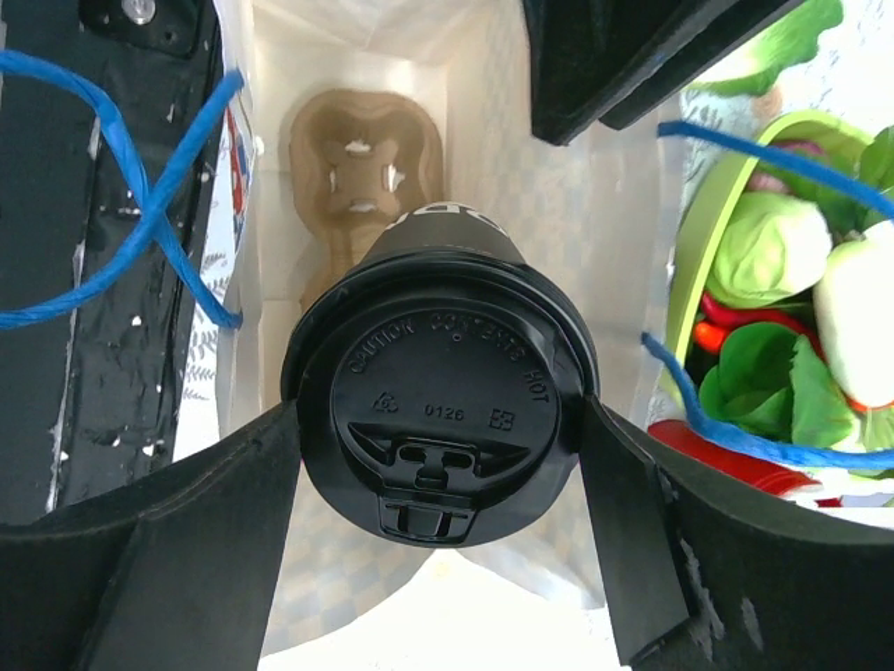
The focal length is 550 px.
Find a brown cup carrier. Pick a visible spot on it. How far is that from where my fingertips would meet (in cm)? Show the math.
Where the fingertips would meet: at (442, 412), depth ≈ 14.9 cm
Brown cup carrier: at (365, 150), depth ≈ 41.7 cm
Forward = object depth - fingertip depth = 41.7 - 14.9 = 26.8 cm
Right of the fingertips ≈ -6.1 cm
Down from the fingertips ≈ -16.5 cm
Distance = sqrt(forward^2 + right^2 + down^2) = sqrt(26.8^2 + (-6.1)^2 + (-16.5)^2) = 32.1 cm
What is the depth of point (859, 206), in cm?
41.7
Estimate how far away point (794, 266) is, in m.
0.404
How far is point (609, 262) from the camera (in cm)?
22.0
